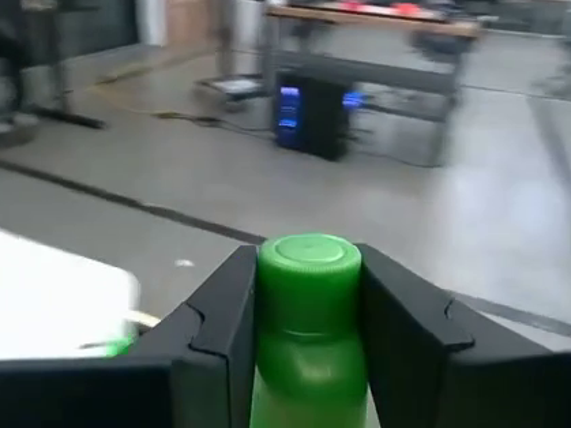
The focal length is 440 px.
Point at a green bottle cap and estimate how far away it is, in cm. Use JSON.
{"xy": [308, 266], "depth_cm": 8.7}
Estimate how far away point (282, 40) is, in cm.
323.0
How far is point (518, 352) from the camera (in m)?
0.057
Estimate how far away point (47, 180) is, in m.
2.379
